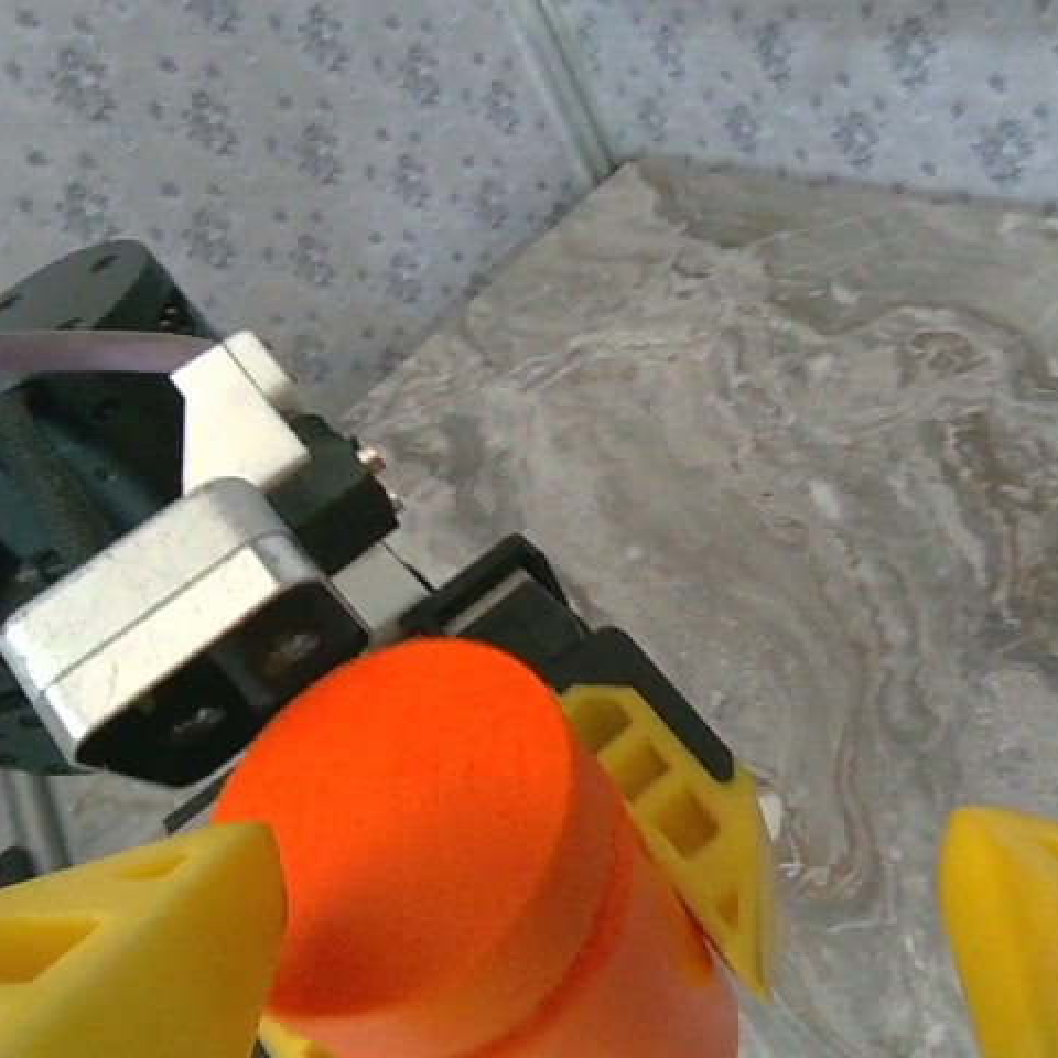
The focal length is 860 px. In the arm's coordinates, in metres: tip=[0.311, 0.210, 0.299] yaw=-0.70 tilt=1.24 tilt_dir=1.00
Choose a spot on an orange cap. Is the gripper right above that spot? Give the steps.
Orange cap: pixel (428, 792)
Spot straight below the gripper: below the image
Offset right in the image ≈ -0.021 m
Offset up in the image ≈ 0.010 m
Image right, in the arm's axes = (cos(yaw), sin(yaw)) = (cos(-0.70), sin(-0.70)) = (0.765, -0.644)
Image up, in the arm's axes = (-sin(yaw), cos(yaw)) = (0.644, 0.765)
Move = offset right × image right + offset up × image up = -0.021 × (0.765, -0.644) + 0.010 × (0.644, 0.765) = (-0.010, 0.021) m
New position = tip + move = (0.311, 0.210) + (-0.010, 0.021) = (0.301, 0.231) m
Distance to move = √((-0.010)² + 0.021²) = 0.023 m
Lined up (within 0.02 m)? 0.023 ≥ 0.02, so no
